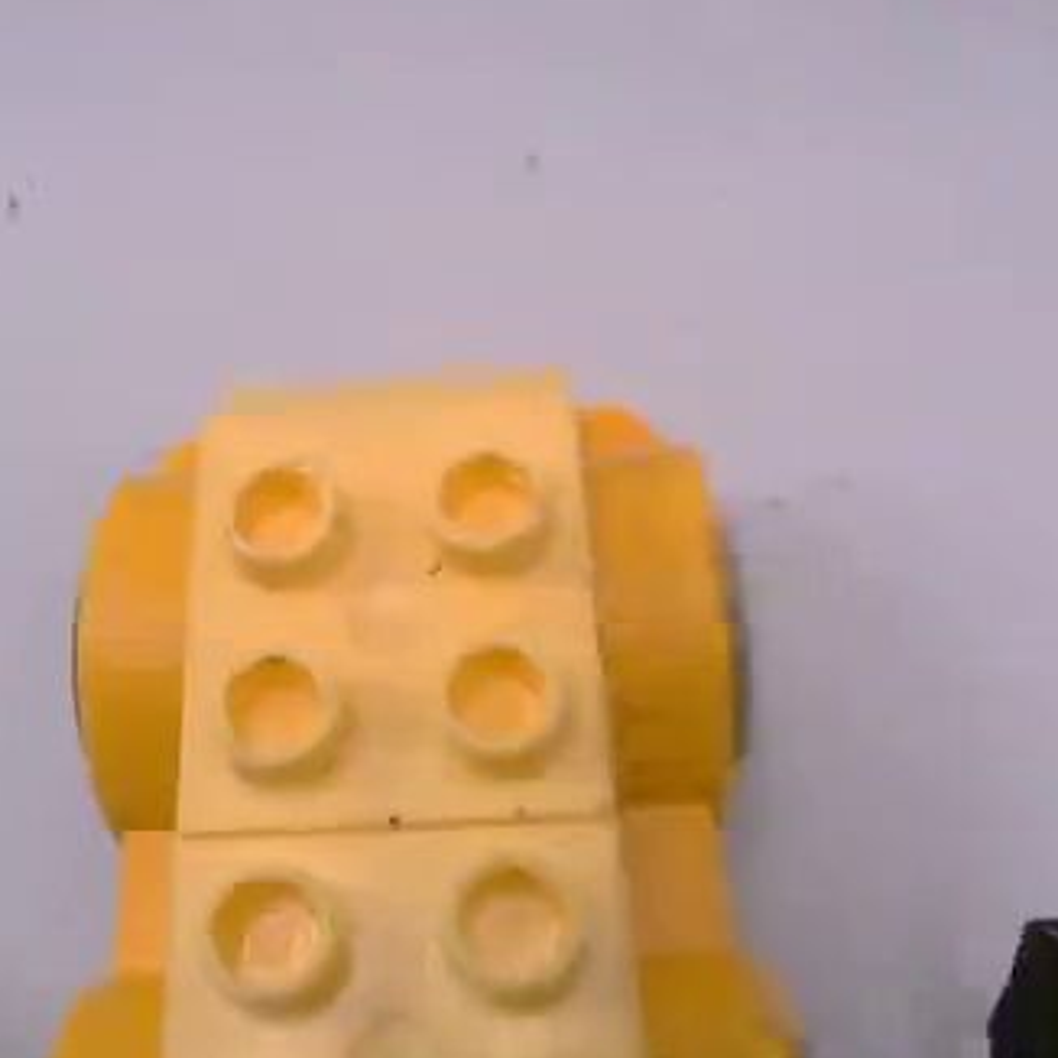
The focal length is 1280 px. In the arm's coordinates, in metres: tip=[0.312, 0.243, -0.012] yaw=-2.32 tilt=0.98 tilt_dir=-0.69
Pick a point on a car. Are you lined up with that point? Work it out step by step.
Car: at (407, 816)
Where the gripper would land, going straight down: (402, 1001)
Error right in the image ≈ 0.001 m
Error up in the image ≈ 0.011 m
Image right, in the arm's axes = (cos(yaw), sin(yaw)) = (cos(-2.32), sin(-2.32)) = (-0.681, -0.732)
Image up, in the arm's axes = (-sin(yaw), cos(yaw)) = (0.732, -0.681)
Move = error right × image right + error up × image up = 0.001 × (-0.681, -0.732) + 0.011 × (0.732, -0.681) = (0.007, -0.008) m
Goal = tip + move = (0.312, 0.243) + (0.007, -0.008) = (0.319, 0.235) m
Length of the move = √(0.007² + (-0.008)²) = 0.011 m
Lined up (within 0.02 m)? 0.011 < 0.02, so yes
